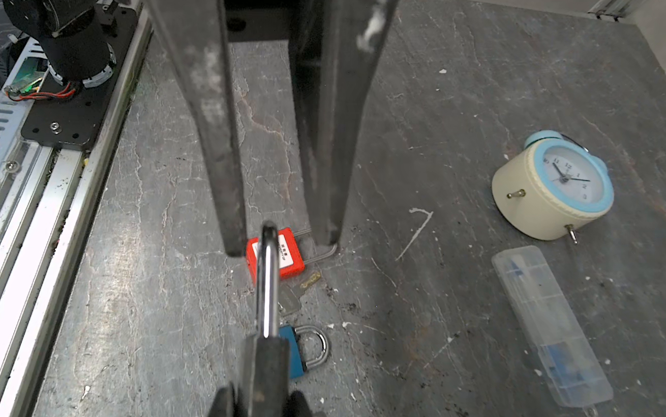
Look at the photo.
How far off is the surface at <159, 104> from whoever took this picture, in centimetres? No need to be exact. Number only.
35
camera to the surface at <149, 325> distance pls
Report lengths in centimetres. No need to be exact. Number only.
26
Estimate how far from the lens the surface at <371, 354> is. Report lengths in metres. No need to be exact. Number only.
0.31
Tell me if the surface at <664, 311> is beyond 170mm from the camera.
yep
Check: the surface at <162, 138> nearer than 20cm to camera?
nope
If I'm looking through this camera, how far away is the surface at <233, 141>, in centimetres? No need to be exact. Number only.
8
